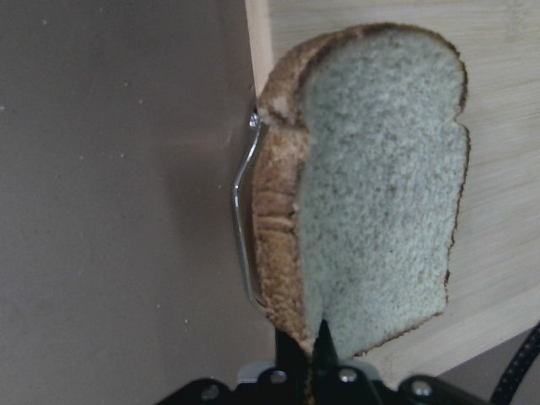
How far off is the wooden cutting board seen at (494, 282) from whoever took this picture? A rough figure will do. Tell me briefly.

23 cm or so.

